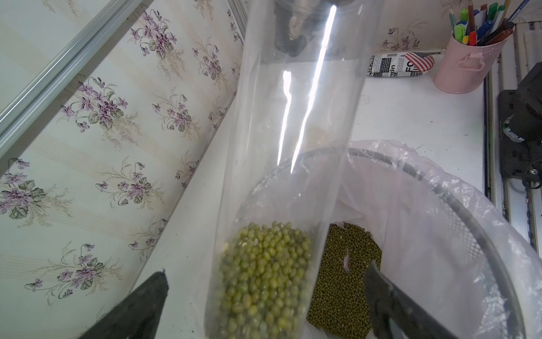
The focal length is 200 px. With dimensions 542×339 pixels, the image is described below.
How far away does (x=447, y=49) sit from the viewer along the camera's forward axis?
1.457 feet

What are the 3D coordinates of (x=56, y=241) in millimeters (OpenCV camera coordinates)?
(-453, 143, 415)

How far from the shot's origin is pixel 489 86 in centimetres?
47.1

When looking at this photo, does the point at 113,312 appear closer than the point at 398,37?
Yes

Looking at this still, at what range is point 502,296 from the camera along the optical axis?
0.446 ft

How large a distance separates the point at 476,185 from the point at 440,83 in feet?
0.811

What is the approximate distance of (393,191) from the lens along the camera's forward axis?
0.211 m

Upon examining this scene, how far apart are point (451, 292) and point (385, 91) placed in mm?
514

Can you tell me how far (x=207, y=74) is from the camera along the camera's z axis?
69.3 centimetres

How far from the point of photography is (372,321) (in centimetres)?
9.1

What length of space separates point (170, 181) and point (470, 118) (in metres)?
0.791

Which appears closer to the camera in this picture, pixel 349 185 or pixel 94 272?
pixel 349 185

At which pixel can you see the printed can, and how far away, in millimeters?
(400, 63), 543 millimeters

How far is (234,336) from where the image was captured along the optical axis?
9.3cm

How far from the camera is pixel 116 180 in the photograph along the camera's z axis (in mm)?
499

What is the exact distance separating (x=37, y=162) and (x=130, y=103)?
0.699 feet

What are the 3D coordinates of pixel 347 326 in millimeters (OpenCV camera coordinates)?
(133, 255, 354)

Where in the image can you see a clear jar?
[294, 114]

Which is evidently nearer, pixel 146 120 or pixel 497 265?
pixel 497 265
